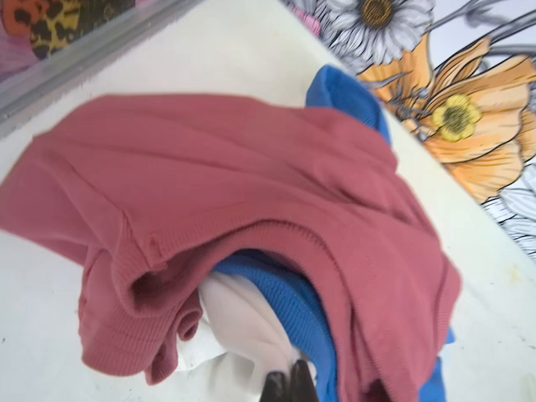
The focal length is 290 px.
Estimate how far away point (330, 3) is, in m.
0.371
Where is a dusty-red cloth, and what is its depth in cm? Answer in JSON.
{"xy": [163, 183], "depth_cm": 15.4}
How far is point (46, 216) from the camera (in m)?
0.162
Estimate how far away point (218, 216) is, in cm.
13.8
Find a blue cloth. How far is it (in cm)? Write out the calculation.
Pixel: (335, 92)
Edges: (311, 82), (382, 115)
Size in pixels = sqrt((382 - 311)^2 + (115 - 82)^2) = 78 px
Actual size: about 6.6 cm
Depth = focal length * actual size / size in pixels = 290 * 6.6 / 78 = 24.5 cm
